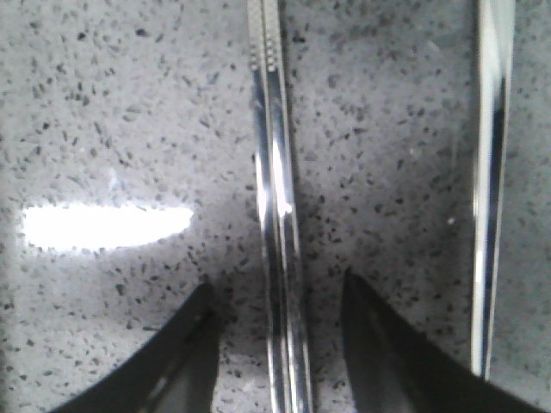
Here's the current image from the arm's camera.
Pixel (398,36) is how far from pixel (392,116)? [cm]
about 2.0 centimetres
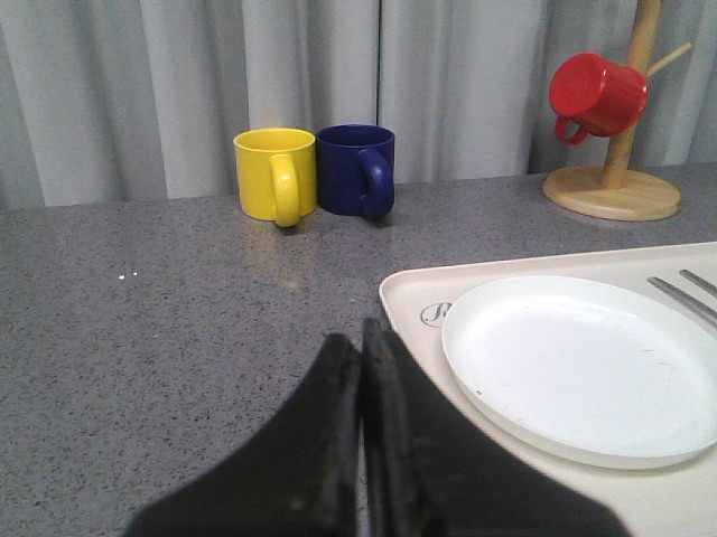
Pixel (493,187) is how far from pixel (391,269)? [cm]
about 24.6 centimetres
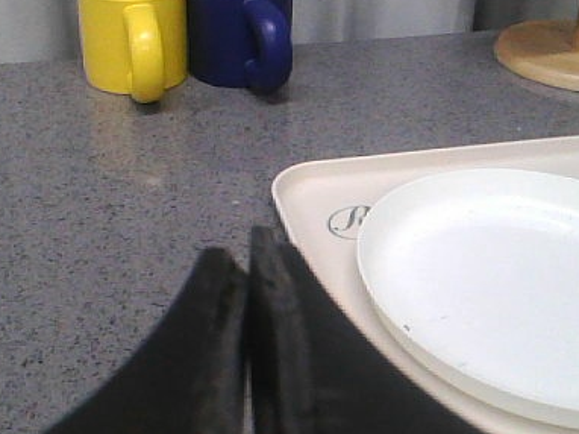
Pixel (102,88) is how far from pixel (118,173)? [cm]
about 13.8 centimetres
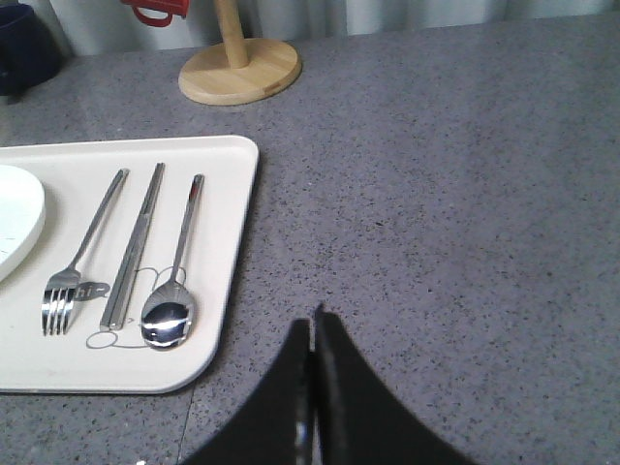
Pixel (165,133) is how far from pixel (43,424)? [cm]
about 30.6 centimetres
